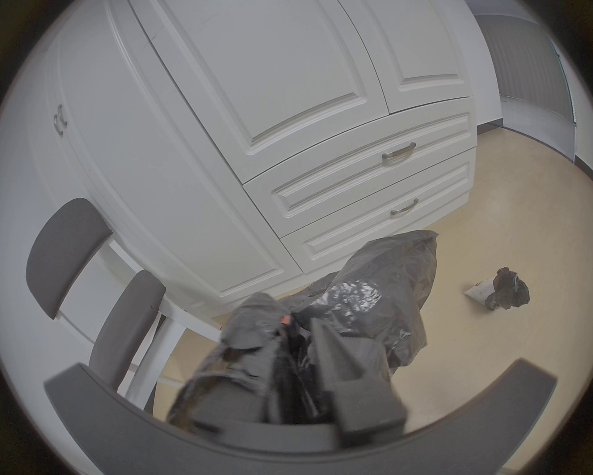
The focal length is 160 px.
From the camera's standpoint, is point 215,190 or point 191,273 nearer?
point 215,190

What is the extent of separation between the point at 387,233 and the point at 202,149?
1.964 feet

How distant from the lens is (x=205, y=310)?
648 millimetres

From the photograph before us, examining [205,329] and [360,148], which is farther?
[360,148]

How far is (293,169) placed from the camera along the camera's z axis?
35.2 centimetres

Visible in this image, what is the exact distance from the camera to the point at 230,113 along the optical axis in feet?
0.86

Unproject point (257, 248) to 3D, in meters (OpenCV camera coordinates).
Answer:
(-0.116, 0.031, 0.474)

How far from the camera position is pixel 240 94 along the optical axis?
0.795ft

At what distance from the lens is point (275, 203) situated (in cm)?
39.5

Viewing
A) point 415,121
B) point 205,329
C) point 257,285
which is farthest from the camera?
point 257,285

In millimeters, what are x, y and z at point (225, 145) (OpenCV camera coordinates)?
(-152, -199, 300)

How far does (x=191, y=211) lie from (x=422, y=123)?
66.1 cm

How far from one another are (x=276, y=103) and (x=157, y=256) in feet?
1.89

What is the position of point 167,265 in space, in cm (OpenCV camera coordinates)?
(-45.7, 9.6, 46.6)

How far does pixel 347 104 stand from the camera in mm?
277

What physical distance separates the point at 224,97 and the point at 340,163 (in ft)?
0.97

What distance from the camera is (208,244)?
442 millimetres

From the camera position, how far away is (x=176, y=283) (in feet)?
1.72

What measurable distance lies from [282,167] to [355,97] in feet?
0.76

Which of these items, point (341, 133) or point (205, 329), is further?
point (341, 133)

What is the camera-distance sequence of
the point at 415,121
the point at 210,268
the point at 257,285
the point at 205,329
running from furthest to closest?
the point at 257,285 → the point at 210,268 → the point at 415,121 → the point at 205,329

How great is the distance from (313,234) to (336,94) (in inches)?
14.15

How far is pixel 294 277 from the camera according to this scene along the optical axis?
1.911 feet
